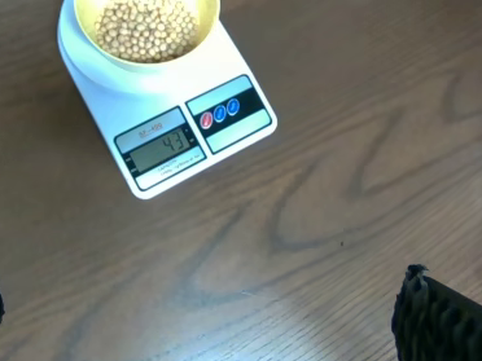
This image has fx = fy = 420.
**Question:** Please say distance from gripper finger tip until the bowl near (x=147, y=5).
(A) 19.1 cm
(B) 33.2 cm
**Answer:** B

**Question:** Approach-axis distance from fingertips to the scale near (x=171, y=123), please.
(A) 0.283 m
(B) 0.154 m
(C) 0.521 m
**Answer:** A

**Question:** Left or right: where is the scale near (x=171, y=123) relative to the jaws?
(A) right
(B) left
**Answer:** B

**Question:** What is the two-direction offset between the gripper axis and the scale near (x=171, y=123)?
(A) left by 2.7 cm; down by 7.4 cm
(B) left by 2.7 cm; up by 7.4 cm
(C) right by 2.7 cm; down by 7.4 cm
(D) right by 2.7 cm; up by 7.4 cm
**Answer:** A

